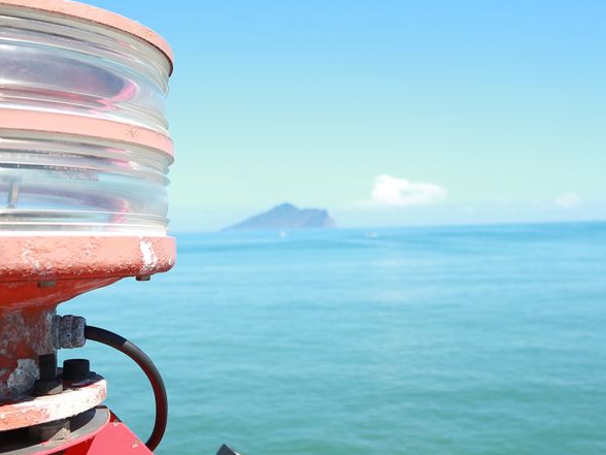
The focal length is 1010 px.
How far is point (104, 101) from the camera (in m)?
0.641
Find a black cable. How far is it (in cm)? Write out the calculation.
Position in the image: (148, 374)
Edge pixels: (104, 328), (164, 434)
Size in pixels = sqrt((164 - 104)^2 + (434 - 328)^2) = 122 px
Actual size ≈ 9.3 cm
Depth = focal length * actual size / size in pixels = 1010 * 9.3 / 122 = 77.0 cm
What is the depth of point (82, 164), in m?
0.611
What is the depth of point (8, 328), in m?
0.609
